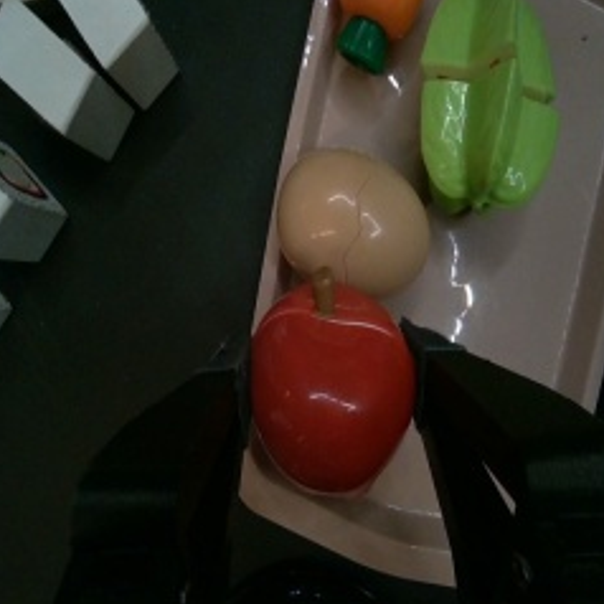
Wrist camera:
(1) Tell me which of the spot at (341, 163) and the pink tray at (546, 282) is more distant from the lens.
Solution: the pink tray at (546, 282)
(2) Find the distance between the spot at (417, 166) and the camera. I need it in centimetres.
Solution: 17.4 cm
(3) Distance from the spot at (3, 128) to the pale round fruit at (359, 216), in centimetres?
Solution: 16.3 cm
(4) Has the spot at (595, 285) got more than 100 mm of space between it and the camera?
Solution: yes
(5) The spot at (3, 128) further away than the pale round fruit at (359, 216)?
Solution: yes
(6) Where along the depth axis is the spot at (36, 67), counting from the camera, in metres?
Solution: 0.143 m
